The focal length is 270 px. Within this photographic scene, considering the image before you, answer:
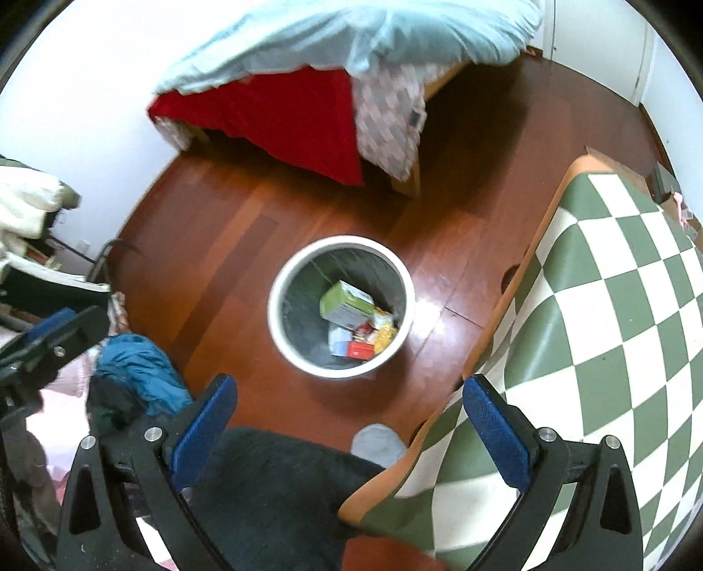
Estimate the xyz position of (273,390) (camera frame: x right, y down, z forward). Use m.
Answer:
(-0.201, 0.244, 0.676)

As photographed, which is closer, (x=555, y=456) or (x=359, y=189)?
(x=555, y=456)

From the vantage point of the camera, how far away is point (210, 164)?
114.6cm

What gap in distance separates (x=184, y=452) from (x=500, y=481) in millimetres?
232

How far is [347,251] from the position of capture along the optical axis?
1.580 feet

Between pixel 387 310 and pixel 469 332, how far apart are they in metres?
0.211

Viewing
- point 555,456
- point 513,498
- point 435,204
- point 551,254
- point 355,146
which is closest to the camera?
point 555,456

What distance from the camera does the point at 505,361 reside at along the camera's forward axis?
0.230 metres

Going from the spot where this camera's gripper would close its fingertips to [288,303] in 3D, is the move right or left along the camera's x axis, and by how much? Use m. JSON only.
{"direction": "left", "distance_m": 0.111}

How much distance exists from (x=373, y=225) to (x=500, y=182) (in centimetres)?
45.0

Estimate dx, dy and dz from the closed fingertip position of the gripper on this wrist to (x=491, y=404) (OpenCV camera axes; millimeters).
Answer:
(48, 0, -49)

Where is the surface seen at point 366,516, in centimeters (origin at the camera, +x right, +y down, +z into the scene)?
(1.7, 22.2, 21.0)

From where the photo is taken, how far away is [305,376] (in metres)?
0.670

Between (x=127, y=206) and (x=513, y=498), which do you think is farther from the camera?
(x=127, y=206)

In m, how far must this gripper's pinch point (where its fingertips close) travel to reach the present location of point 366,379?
0.527

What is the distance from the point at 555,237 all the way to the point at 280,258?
732mm

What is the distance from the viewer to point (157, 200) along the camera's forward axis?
1195 mm

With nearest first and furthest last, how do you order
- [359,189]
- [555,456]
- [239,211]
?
[555,456]
[359,189]
[239,211]

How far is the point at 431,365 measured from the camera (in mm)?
605

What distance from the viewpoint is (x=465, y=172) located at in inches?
29.91

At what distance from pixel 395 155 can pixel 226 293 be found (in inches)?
25.80

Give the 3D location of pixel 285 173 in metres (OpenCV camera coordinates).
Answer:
(-0.246, -0.485, 0.951)

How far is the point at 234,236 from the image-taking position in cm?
90.4

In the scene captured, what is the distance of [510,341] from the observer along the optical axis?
9.99 inches

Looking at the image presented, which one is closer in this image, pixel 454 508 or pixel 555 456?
pixel 555 456

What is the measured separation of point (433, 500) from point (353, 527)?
103 mm

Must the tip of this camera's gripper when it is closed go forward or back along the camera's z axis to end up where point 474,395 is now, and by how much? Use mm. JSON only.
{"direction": "back", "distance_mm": 36}
